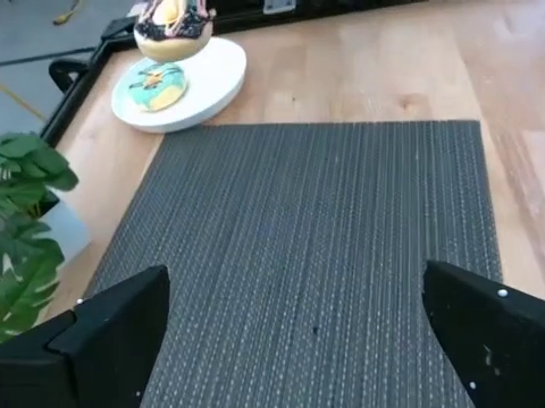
the teal-iced donut seen at (157, 86) observed depth:
485 mm
nearer to lens (the spot at (533, 177) / the spot at (474, 346)):
the spot at (474, 346)
the spot at (224, 179) depth:
401 mm
depth of the spot at (284, 302):
303 mm
camera proximity the spot at (68, 94) vs the spot at (301, 319):
the spot at (301, 319)
